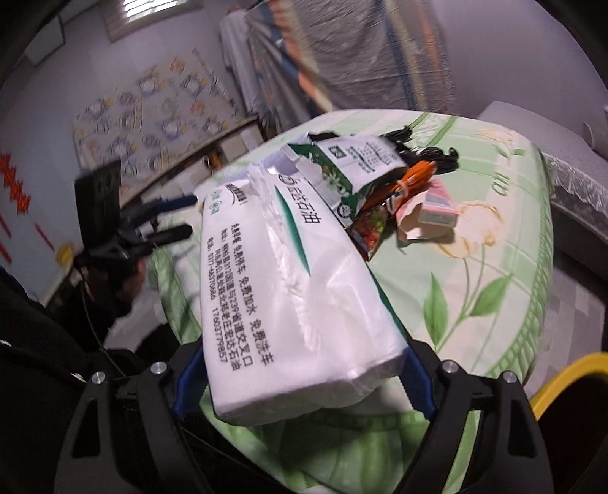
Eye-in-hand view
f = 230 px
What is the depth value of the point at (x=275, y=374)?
7 centimetres
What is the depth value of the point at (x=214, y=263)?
11 centimetres
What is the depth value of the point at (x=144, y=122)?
162 centimetres
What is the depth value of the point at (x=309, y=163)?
21 centimetres
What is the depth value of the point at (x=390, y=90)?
112 centimetres
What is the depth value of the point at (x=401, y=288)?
19 centimetres
